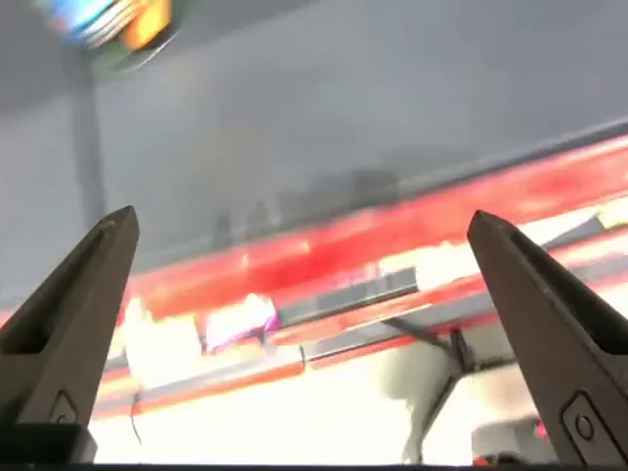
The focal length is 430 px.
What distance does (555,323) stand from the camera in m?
0.093

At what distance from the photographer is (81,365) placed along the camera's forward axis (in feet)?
0.272

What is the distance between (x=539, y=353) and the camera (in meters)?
0.098

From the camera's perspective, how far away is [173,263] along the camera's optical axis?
0.225m

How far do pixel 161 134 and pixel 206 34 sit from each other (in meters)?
0.075

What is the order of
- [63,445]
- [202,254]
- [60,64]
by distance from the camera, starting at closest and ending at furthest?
[63,445] → [202,254] → [60,64]

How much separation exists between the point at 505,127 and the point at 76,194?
244 mm

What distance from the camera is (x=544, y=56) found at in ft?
0.790

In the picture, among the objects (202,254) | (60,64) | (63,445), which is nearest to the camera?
(63,445)

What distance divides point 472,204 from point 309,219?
84 mm

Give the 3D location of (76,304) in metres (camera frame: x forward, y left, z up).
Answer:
(0.082, 0.048, -0.014)

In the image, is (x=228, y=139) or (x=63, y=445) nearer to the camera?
(x=63, y=445)

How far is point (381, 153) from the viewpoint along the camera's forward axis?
23.3cm

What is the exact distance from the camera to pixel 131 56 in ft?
0.909

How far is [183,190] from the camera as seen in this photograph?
9.43 inches

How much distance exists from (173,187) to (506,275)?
18.6cm

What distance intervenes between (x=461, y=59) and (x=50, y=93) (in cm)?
26.2

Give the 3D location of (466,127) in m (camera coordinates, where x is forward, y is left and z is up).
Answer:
(0.232, -0.078, 0.056)

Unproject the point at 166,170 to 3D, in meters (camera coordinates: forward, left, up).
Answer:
(0.245, 0.087, 0.038)

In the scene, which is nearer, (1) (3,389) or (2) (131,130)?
(1) (3,389)

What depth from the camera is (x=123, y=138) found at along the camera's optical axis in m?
0.257

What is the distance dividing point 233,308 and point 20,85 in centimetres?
22.1
